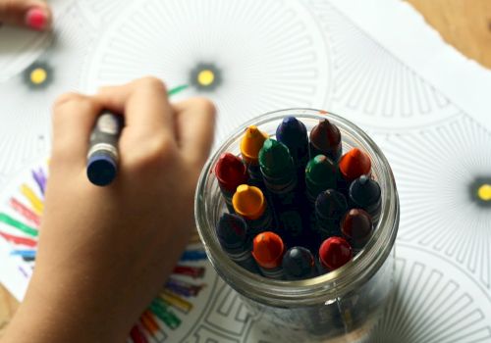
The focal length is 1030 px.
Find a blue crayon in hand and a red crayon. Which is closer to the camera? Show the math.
Blue crayon in hand: pixel (104, 149), depth ≈ 43.7 cm
Red crayon: pixel (230, 175), depth ≈ 37.1 cm
Compare the depths: 37.1 < 43.7
Closer to the camera: red crayon
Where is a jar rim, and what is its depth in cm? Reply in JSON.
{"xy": [330, 278], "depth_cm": 35.6}
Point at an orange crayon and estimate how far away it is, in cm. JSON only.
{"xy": [252, 152], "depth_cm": 37.1}
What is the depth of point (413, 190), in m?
0.444
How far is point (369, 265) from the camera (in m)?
0.362
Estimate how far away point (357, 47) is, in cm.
48.5
